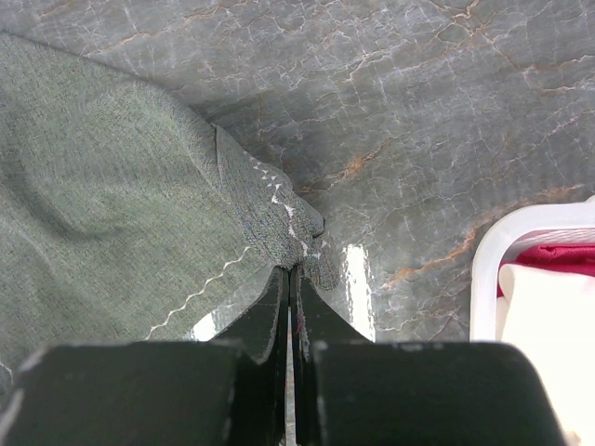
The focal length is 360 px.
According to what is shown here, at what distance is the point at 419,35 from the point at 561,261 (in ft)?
0.69

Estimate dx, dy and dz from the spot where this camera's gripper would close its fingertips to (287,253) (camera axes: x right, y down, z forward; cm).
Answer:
(-0.1, -0.8, 0.3)

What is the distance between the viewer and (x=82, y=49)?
317 mm

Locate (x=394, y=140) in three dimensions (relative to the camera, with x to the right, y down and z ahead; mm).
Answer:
(82, -69, 302)

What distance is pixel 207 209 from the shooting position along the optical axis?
30.1 cm

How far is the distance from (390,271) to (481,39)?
0.20 meters

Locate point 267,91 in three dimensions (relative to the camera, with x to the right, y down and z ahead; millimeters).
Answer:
(-24, -112, 307)

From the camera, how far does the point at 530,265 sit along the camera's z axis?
0.27 m

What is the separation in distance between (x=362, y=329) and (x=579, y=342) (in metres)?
0.15

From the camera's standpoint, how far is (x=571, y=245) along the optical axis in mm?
261

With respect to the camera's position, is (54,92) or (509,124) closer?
(509,124)

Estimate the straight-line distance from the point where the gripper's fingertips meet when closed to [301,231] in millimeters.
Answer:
20

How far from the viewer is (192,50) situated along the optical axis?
310 millimetres

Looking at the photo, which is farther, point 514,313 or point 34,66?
point 34,66

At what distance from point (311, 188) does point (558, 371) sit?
0.691 ft

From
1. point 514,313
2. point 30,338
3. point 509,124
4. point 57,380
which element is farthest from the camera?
point 30,338

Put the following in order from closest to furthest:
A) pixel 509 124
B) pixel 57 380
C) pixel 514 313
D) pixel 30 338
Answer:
pixel 57 380
pixel 514 313
pixel 509 124
pixel 30 338

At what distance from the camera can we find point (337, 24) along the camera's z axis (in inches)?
11.82

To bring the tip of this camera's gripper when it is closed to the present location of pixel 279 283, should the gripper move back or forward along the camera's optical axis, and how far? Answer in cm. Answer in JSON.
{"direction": "back", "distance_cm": 2.8}

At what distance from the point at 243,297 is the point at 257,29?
229 millimetres

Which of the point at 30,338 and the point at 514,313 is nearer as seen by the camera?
the point at 514,313

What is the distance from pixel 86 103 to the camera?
0.31 metres

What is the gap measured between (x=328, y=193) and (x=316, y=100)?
79 millimetres

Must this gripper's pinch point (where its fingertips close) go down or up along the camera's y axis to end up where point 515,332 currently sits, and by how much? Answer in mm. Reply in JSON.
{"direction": "down", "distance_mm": 46}

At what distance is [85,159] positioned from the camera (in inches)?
12.17

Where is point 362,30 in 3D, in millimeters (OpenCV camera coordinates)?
(55, -160, 299)

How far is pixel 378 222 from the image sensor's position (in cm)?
30.6
